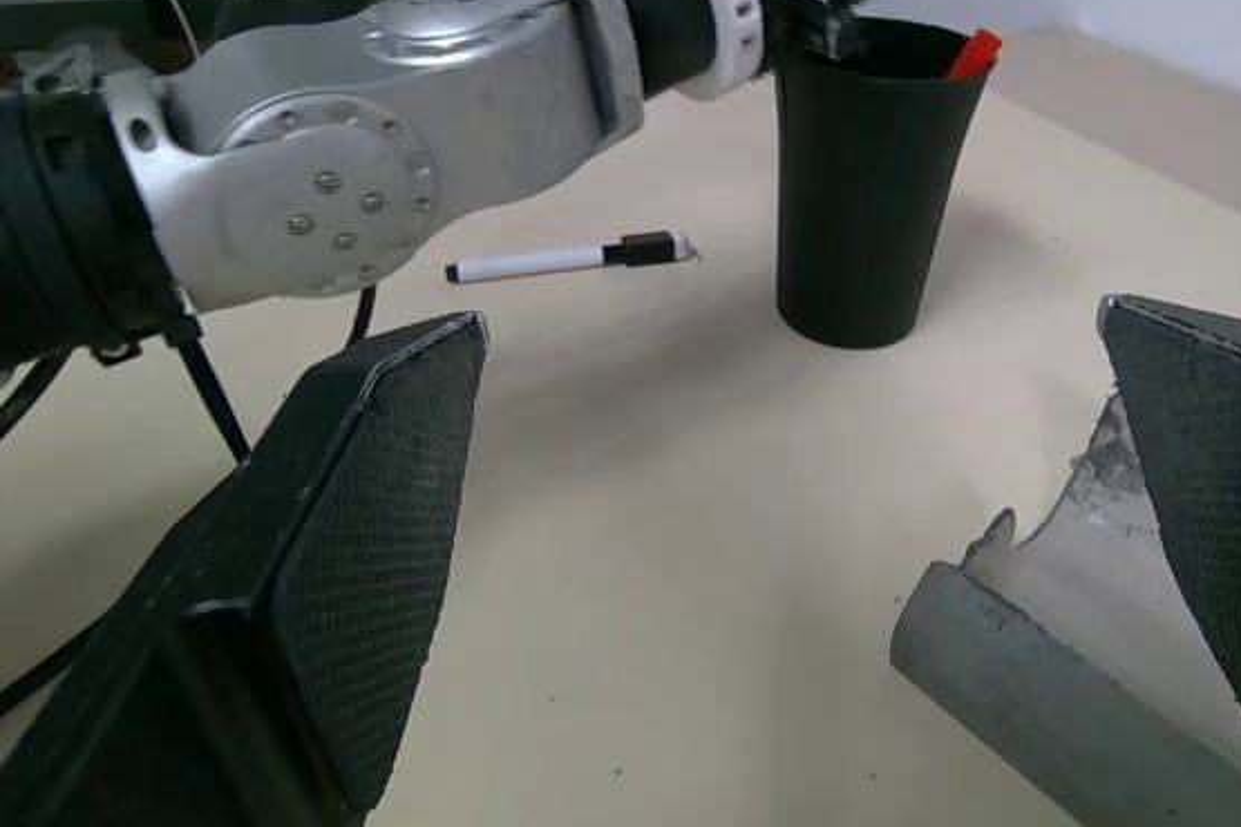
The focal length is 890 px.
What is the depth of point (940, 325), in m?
0.38
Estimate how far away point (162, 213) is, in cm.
18.7
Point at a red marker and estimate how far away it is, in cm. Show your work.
Pixel: (973, 52)
Edge pixels: (955, 77), (996, 36)
Apparent size = √((996 - 955)² + (77 - 36)²) = 58 px
Actual size ≈ 1.9 cm
Depth = focal length × actual size / apparent size = 890 × 1.9 / 58 = 29.2 cm
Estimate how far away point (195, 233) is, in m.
0.19
